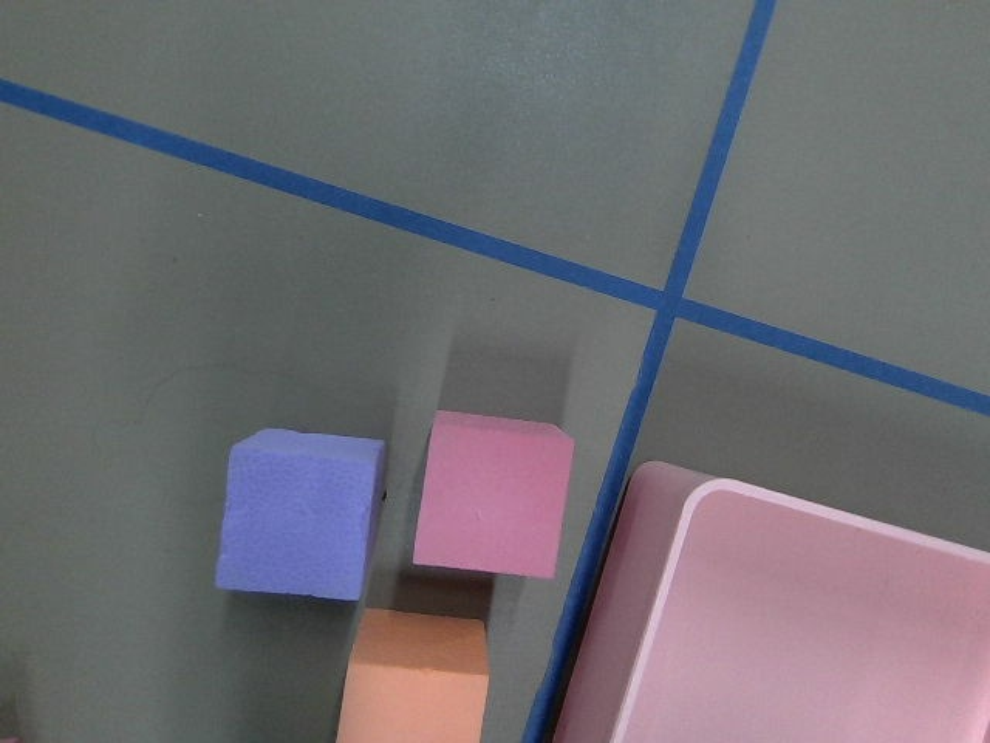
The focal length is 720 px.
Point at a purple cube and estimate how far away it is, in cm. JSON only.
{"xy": [302, 510], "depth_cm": 29.1}
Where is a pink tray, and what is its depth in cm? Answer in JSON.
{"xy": [805, 621], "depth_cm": 36.4}
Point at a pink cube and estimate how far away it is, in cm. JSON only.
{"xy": [491, 491], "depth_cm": 29.6}
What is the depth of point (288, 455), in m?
0.291
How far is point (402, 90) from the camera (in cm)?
34.5
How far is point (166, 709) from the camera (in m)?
0.348
